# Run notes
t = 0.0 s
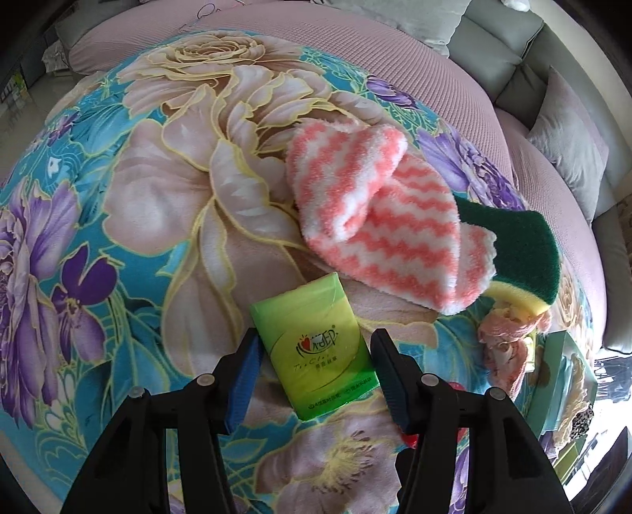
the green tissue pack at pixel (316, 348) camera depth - 11 cm
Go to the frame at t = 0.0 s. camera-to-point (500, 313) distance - 13 cm
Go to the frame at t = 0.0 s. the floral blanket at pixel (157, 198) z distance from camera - 12 cm
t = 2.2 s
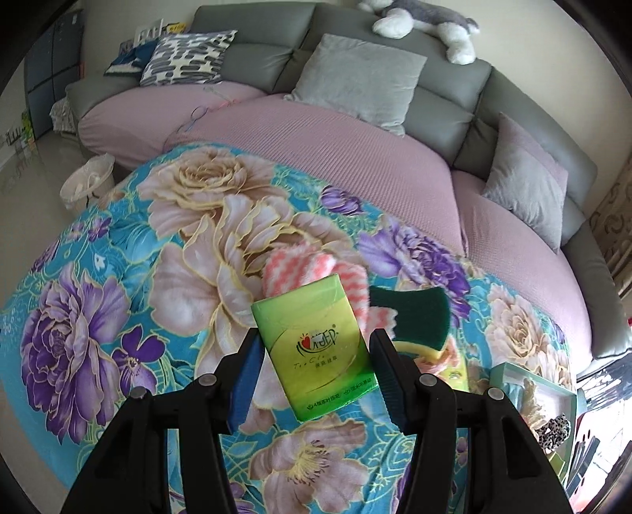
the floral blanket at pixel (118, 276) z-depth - 22 cm
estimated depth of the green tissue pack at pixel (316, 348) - 11 cm
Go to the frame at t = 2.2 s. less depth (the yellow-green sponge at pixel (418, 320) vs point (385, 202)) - The yellow-green sponge at pixel (418, 320)
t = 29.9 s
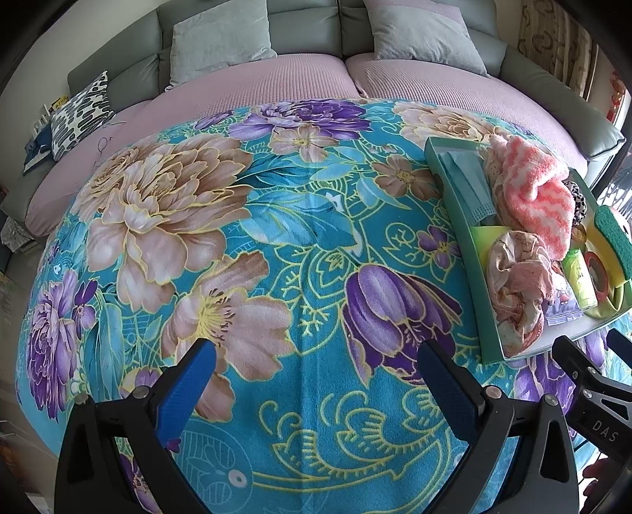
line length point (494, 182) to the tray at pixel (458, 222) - 6 cm
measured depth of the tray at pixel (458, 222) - 18 cm
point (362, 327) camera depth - 16 cm
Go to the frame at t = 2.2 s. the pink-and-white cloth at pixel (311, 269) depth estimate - 23 cm
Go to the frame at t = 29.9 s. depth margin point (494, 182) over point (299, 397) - 3 cm
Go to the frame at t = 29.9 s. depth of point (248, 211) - 22 cm
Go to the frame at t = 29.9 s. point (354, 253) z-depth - 19 cm
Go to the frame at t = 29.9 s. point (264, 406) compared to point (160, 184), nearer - Point (264, 406)
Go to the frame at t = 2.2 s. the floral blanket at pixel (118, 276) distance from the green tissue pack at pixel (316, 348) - 26 cm
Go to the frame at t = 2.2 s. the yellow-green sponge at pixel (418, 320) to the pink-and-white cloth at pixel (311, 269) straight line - 11 cm
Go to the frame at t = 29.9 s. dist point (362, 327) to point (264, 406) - 9 cm
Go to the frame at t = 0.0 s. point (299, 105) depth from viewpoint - 17 cm
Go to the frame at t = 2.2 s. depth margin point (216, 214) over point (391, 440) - 10 cm
